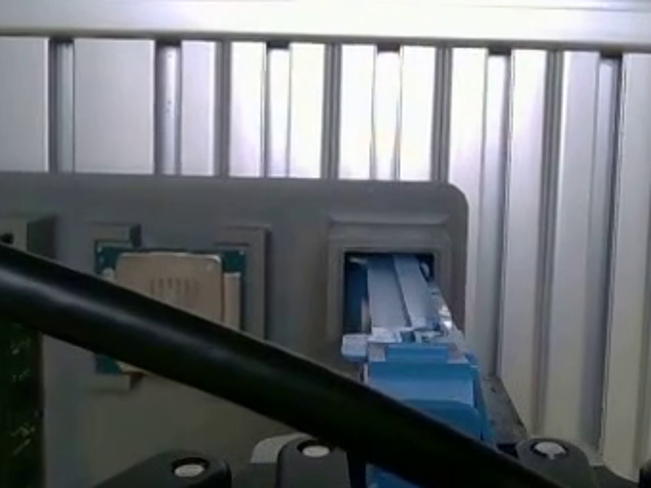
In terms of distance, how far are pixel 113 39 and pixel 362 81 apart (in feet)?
0.30

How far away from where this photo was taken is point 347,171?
27.3 centimetres

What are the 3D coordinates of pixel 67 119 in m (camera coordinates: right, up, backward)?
(-0.095, 0.046, -0.279)

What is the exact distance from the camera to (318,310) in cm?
27.0

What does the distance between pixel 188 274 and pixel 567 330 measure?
0.454 feet

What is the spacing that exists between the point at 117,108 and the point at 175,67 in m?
0.03

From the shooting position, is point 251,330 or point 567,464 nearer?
point 567,464

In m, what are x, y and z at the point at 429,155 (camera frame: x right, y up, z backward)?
(0.038, 0.032, -0.272)

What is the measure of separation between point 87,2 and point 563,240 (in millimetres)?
194

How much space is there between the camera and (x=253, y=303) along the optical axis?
0.26m

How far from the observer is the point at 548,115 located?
0.879ft

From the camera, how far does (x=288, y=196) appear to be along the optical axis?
0.27 meters

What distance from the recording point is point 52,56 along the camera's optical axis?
276 millimetres

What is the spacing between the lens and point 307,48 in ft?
0.89

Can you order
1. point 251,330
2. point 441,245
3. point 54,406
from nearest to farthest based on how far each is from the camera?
point 441,245 → point 251,330 → point 54,406

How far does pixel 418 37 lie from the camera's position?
0.876 feet

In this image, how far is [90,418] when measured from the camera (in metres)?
0.28

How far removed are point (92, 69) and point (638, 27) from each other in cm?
19.8

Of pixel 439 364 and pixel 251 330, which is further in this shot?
pixel 251 330

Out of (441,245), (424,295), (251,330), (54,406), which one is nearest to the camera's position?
(424,295)

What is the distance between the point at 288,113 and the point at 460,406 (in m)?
0.18

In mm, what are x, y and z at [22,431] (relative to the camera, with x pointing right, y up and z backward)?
(-107, -66, -274)

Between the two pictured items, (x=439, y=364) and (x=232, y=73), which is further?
(x=232, y=73)
